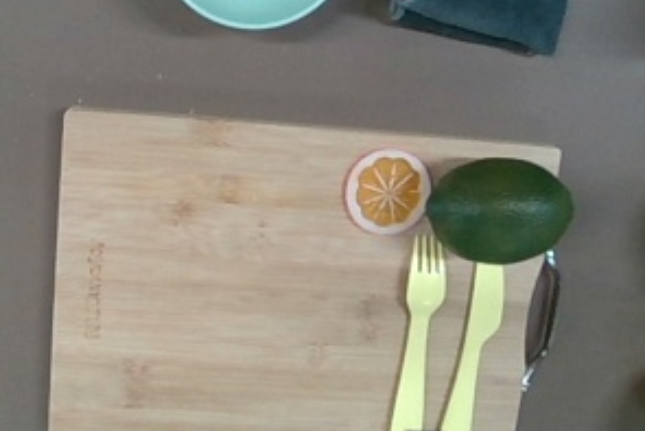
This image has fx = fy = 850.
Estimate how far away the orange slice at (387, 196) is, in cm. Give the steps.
True size: about 5.6 cm
Edges: (387, 149), (387, 233)
Size in pixels = 233 - 149 = 84 px
Depth = focal length * true size / size in pixels = 850 * 5.6 / 84 = 56.7 cm
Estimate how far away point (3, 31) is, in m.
0.548
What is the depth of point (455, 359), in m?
0.586
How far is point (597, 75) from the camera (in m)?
0.567
